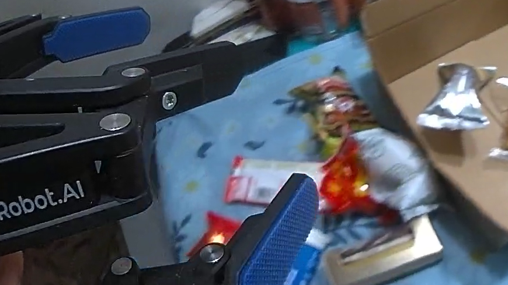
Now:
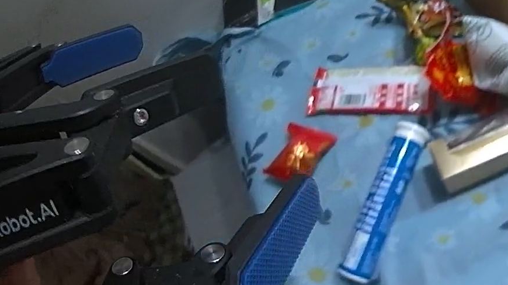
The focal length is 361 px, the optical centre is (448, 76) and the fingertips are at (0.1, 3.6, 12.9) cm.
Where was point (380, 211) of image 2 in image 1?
out of view
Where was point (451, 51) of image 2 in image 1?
[350, 160]
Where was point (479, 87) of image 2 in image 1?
[375, 199]
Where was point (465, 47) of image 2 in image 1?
[361, 161]
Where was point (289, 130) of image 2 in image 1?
[208, 218]
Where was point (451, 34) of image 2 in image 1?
[350, 144]
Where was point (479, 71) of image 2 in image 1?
[376, 183]
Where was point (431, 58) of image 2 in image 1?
[328, 170]
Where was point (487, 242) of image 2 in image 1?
out of view
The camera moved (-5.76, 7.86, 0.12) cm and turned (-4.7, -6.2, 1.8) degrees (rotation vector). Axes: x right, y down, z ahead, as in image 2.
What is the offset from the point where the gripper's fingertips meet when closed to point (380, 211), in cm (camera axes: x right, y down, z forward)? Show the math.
Match in image 1: out of view, so can't triangulate
Estimated depth ≈ 28.0 cm
Right of the camera ≈ -5.7 cm
Down from the camera ≈ 11.2 cm
Offset = (right, down, depth) - fingertips = (-5.7, 11.2, 28.0) - (0.1, 3.6, 12.9) = (-5.8, 7.6, 15.1) cm
Would the fingertips close on that exact spot? no
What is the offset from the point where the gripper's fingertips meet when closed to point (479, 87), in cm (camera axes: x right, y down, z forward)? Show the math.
Match in image 1: (375, 199)
Lens distortion: too large to triangulate
Estimated depth ≈ 32.7 cm
Right of the camera = (x - centre x) * depth / focal length = (479 - 448) * 32.7 / 361 = 2.8 cm
Down from the camera = (y - centre y) * depth / focal length = (87 - 76) * 32.7 / 361 = 1.0 cm
Offset = (right, down, depth) - fingertips = (2.8, 1.0, 32.7) - (0.1, 3.6, 12.9) = (2.7, -2.6, 19.8) cm
Would the fingertips close on that exact spot? no
